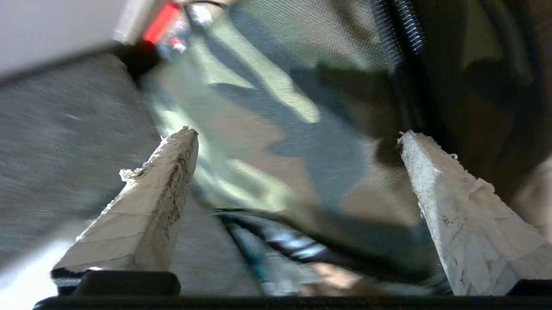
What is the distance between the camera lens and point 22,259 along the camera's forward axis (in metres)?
0.474

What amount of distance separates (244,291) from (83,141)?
0.520m

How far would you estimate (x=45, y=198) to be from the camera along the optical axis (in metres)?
0.484

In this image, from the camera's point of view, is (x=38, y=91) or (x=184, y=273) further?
(x=184, y=273)

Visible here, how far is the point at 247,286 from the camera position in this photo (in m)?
0.741

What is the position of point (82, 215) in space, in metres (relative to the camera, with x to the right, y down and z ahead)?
(-0.362, 0.111, 0.513)

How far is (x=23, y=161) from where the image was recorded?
46.9cm

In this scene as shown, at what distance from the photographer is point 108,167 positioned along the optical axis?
535mm

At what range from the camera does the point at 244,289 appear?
0.733 metres

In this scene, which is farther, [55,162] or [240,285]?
[240,285]

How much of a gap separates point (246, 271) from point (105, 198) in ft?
1.281

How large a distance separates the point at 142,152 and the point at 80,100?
0.141 metres

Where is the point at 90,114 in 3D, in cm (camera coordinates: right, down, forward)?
(-35.1, -7.8, 51.9)

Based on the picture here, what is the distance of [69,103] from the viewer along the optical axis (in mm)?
503

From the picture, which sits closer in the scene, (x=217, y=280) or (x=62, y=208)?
(x=62, y=208)

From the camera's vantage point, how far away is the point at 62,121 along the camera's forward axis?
0.497 metres

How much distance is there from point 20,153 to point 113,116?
0.154 metres

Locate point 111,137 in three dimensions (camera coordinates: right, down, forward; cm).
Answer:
(-32.1, -3.7, 53.9)

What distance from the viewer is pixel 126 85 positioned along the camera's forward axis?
21.84 inches

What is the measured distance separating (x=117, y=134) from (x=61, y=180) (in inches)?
4.88

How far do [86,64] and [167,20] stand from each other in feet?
0.576
